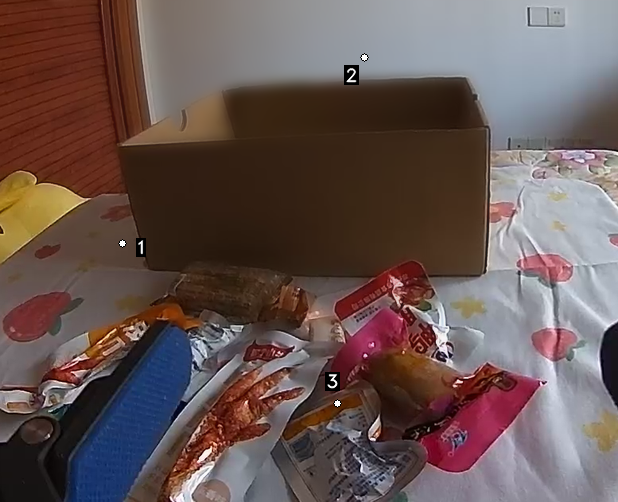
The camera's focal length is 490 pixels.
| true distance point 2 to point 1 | 175.8cm |
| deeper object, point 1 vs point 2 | point 2 |
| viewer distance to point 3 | 25.9cm |
